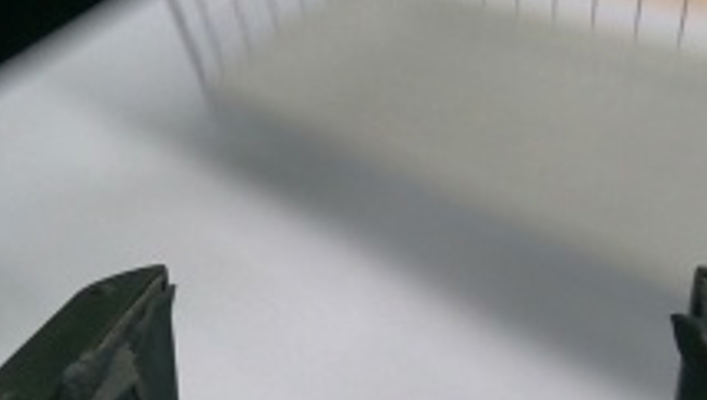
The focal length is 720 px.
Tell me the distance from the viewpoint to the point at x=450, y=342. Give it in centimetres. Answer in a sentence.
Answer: The camera is 29.0 cm from the point at x=450, y=342.
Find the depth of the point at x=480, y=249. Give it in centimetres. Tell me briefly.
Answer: About 32.3 cm.
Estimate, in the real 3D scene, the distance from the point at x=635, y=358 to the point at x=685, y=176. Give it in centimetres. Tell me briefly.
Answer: Around 9.1 cm, point to point.
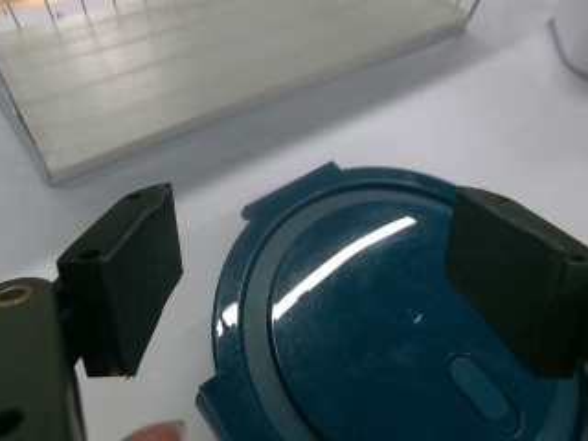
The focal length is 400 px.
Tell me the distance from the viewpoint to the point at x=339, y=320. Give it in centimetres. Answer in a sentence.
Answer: The camera is 14.9 cm from the point at x=339, y=320.
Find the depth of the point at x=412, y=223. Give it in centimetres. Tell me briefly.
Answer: About 17.7 cm.
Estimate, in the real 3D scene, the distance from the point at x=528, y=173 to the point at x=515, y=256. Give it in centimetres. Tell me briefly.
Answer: Around 25.1 cm, point to point.
